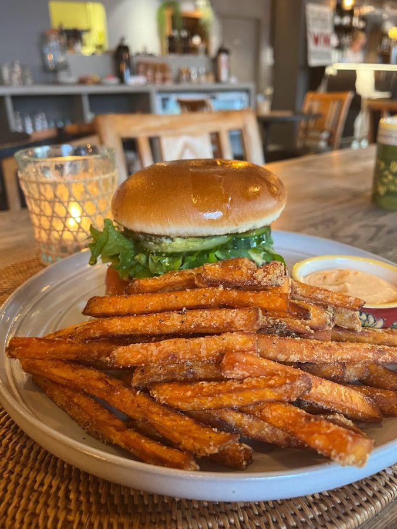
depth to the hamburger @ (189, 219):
36.7 centimetres.
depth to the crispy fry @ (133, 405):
27.8 centimetres.
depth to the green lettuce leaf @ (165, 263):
37.6 centimetres.
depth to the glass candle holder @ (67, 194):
43.1 centimetres.
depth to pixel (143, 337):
29.7 centimetres.
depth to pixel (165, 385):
28.0 centimetres.
